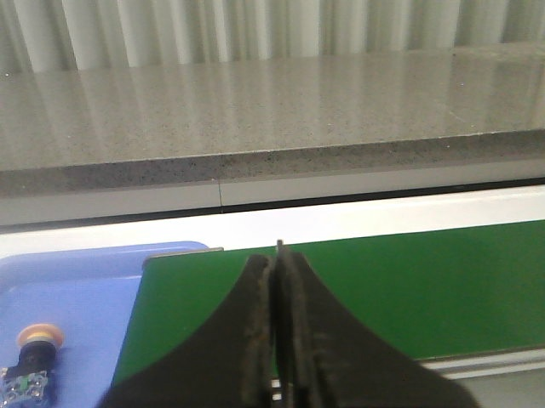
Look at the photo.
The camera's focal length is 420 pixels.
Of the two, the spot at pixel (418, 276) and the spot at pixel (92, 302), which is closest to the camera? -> the spot at pixel (418, 276)
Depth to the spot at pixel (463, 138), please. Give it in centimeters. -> 58.3 centimetres
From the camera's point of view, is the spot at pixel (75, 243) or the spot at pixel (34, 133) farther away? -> the spot at pixel (34, 133)
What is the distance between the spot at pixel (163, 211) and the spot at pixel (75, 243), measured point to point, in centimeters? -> 12.1 centimetres
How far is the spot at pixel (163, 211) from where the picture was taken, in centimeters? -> 61.1 centimetres
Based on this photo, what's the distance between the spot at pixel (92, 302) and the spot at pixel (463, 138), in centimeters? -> 51.4 centimetres
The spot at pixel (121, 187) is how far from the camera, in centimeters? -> 58.2 centimetres
